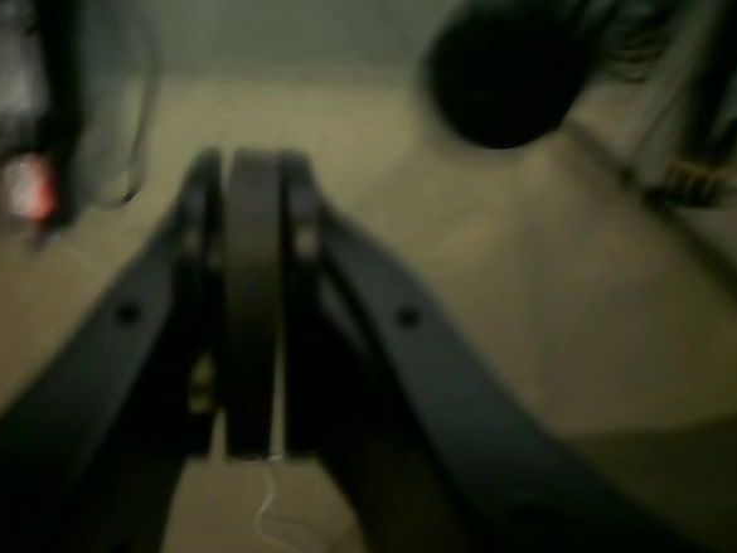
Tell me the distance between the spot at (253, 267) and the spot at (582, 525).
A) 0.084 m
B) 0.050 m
B
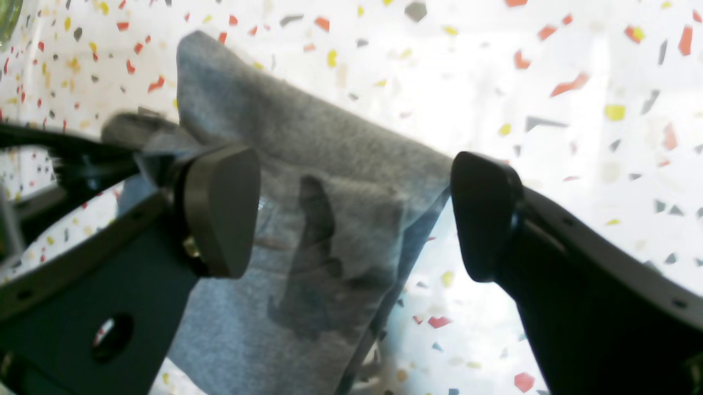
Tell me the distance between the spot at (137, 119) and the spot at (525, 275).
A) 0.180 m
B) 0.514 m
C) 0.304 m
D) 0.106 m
C
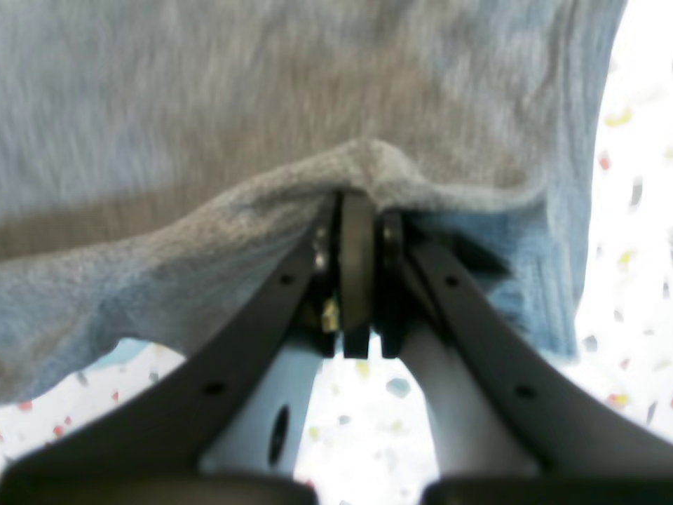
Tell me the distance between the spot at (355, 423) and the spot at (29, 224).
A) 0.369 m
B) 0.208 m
B
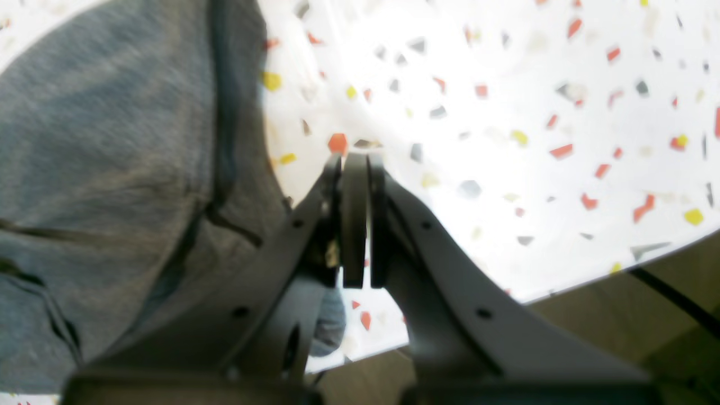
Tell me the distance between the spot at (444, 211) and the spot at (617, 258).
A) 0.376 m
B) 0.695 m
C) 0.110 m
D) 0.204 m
C
